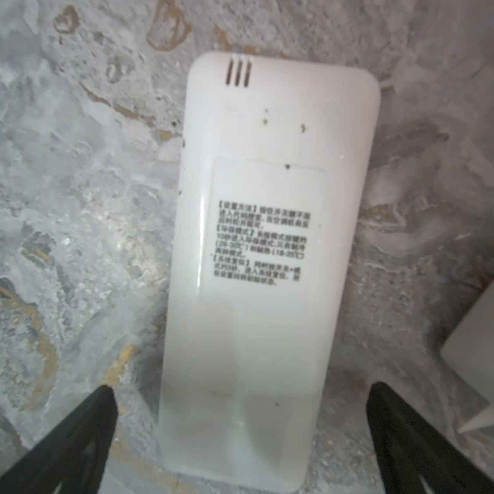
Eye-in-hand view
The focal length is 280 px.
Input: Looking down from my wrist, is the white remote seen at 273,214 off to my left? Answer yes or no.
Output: no
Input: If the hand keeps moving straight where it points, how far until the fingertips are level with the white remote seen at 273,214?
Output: about 0.011 metres
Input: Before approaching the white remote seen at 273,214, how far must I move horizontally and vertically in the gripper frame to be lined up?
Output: right by 0.010 metres, up by 0.059 metres
